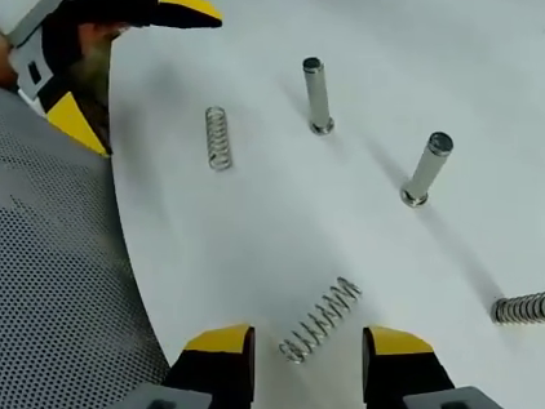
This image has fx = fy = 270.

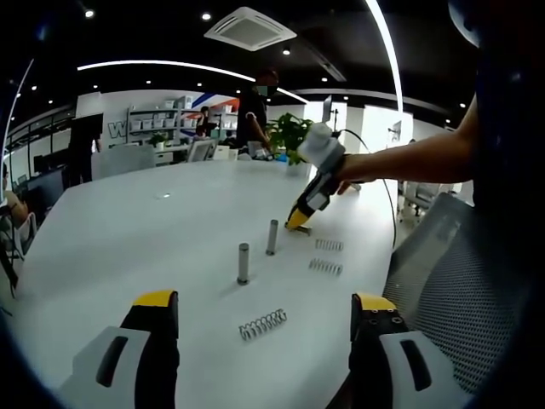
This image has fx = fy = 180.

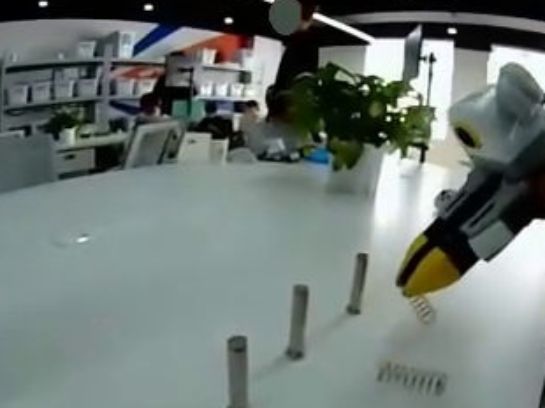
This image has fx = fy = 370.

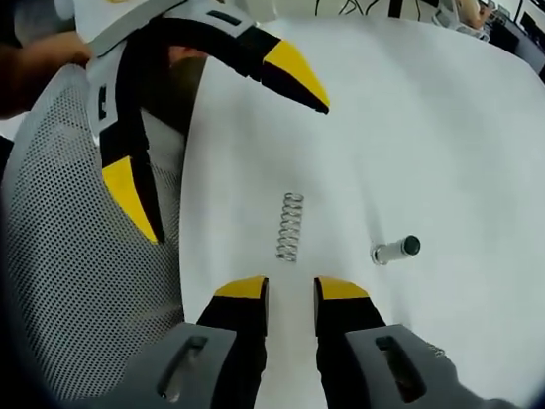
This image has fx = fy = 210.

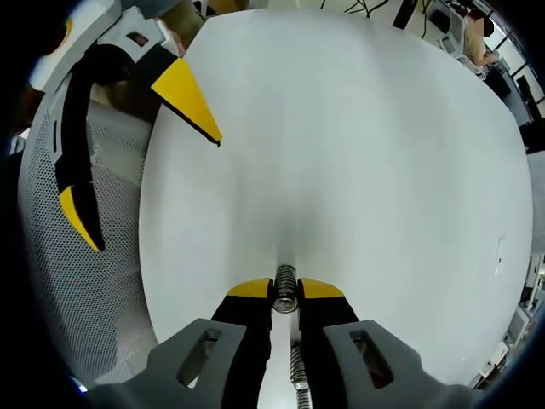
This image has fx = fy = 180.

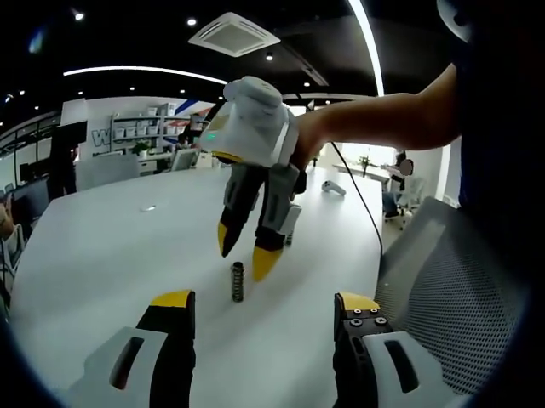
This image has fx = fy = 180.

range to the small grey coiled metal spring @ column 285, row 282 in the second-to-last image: 111 mm.
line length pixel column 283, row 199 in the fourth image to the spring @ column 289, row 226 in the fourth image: 24 mm.
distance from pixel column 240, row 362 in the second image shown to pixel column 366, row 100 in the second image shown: 6364 mm.
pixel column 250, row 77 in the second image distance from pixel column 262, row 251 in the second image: 5388 mm.
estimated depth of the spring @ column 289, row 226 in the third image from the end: 167 mm.
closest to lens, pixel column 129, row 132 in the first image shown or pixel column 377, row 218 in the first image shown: Pixel column 377, row 218 in the first image shown.
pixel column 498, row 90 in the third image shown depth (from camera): 227 mm.
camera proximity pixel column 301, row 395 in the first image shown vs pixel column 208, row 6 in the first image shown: Pixel column 301, row 395 in the first image shown.
